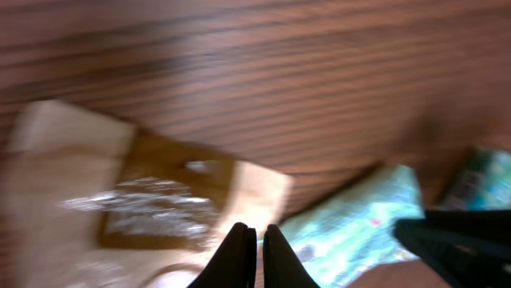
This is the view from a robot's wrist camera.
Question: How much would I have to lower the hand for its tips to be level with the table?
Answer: about 78 millimetres

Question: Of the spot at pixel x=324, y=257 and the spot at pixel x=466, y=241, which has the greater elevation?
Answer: the spot at pixel x=466, y=241

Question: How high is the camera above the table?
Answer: about 155 millimetres

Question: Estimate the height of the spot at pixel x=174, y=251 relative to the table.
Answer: about 15 millimetres

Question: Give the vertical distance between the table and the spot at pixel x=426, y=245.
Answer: about 49 millimetres

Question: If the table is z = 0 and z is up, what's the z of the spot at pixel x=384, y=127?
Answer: about 0 millimetres

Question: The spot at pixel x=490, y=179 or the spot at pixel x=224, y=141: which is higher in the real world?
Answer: the spot at pixel x=490, y=179

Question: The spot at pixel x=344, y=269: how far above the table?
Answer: about 27 millimetres

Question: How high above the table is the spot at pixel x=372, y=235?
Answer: about 29 millimetres

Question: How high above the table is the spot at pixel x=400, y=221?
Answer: about 36 millimetres

